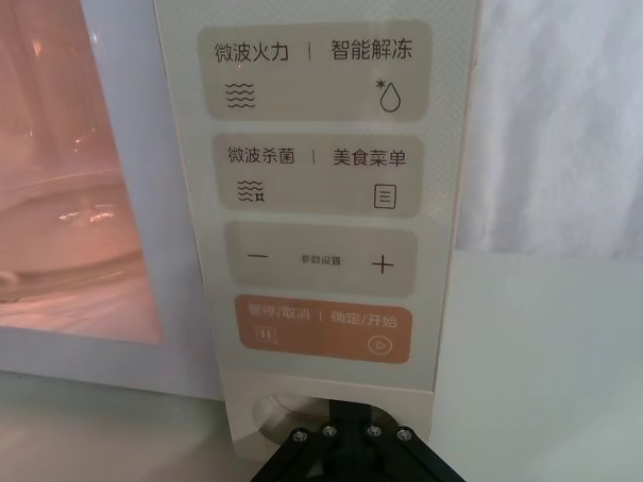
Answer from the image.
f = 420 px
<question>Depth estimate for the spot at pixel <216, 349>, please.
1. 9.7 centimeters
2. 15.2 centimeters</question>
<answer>2</answer>
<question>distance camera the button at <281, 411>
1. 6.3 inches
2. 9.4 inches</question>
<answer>1</answer>
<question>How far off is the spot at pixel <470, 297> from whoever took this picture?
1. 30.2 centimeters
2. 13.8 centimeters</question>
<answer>1</answer>
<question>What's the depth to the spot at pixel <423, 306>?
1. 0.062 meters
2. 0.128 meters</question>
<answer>2</answer>
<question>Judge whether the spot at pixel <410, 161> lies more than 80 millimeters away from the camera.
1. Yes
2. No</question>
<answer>1</answer>
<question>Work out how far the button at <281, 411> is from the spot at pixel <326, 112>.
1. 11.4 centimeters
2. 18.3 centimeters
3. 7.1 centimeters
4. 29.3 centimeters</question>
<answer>1</answer>
